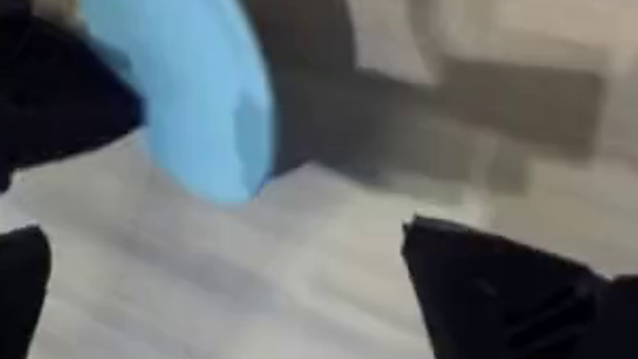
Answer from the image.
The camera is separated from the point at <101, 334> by 15in.
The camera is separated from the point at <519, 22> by 10in.
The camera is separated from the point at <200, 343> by 14in.
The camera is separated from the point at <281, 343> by 13in.
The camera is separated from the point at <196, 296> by 14in.
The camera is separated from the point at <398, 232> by 12in.
